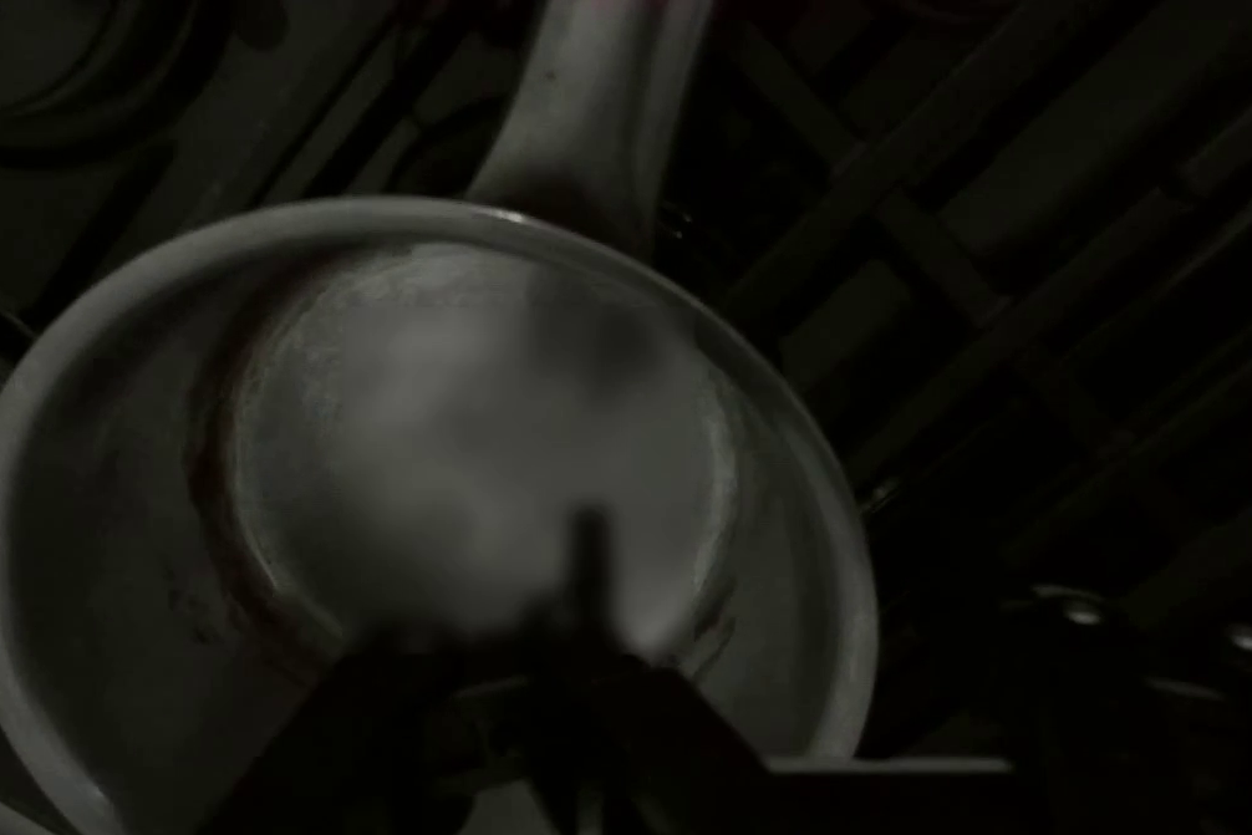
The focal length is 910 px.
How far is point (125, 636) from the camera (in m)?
0.185
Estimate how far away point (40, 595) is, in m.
0.162
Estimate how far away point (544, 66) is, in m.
0.122
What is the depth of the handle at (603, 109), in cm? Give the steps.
Real span ≈ 2.3 cm
Opposite edges: (518, 87), (676, 129)
Span in pixels = sqrt((676 - 518)^2 + (129 - 87)^2) = 163 px
Distance = focal length * real span / span in pixels = 910 * 2.3 / 163 = 12.8 cm
